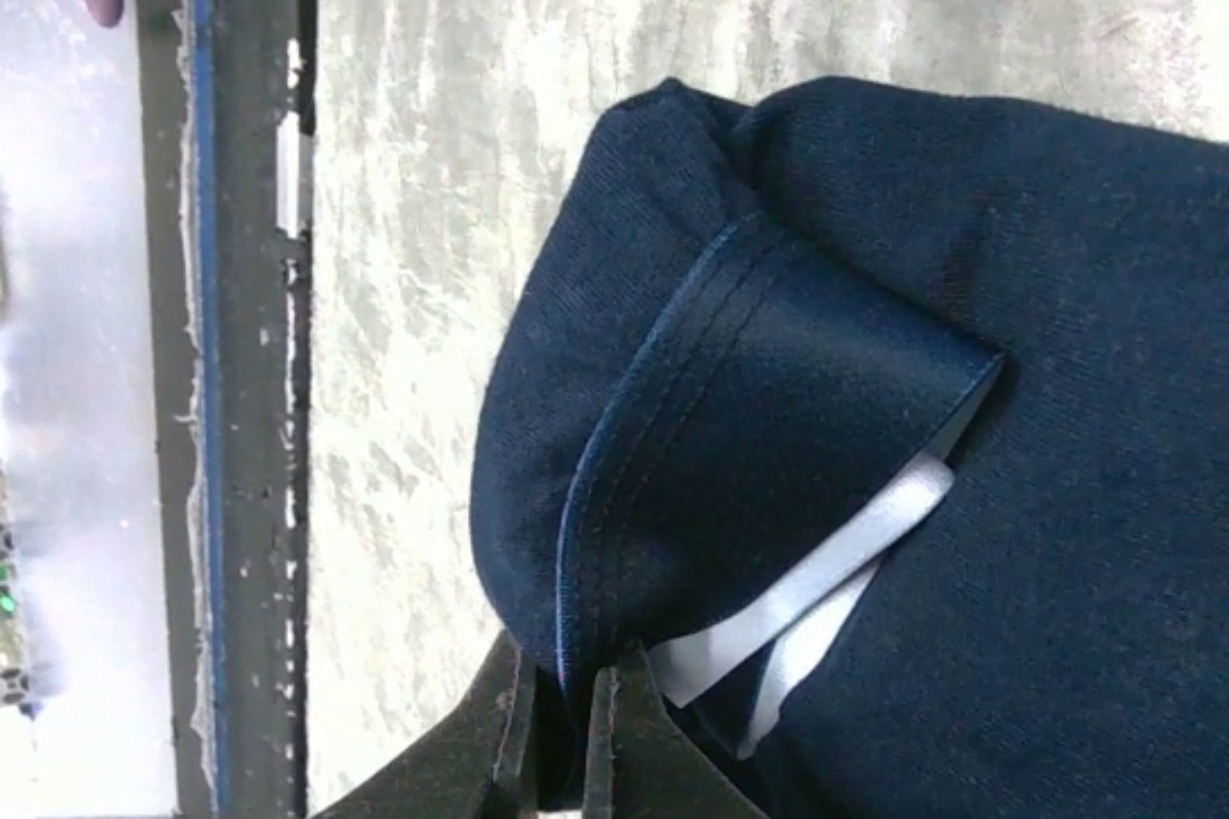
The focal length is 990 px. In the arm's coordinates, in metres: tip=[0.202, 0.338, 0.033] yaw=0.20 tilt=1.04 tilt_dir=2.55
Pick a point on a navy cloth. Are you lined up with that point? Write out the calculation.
Navy cloth: pixel (1205, 621)
Where the gripper would land if lowered vertically: (621, 647)
Error right in the image ≈ 0.082 m
Error up in the image ≈ 0.023 m
Image right, in the arm's axes = (cos(yaw), sin(yaw)) = (cos(0.20), sin(0.20)) = (0.980, 0.199)
Image up, in the arm's axes = (-sin(yaw), cos(yaw)) = (-0.199, 0.980)
Move = error right × image right + error up × image up = 0.082 × (0.980, 0.199) + 0.023 × (-0.199, 0.980) = (0.076, 0.039) m
New position = tip + move = (0.202, 0.338) + (0.076, 0.039) = (0.278, 0.377) m
Distance to move = √(0.076² + 0.039²) = 0.085 m
Lined up (within 0.02 m)? 0.085 ≥ 0.02, so no
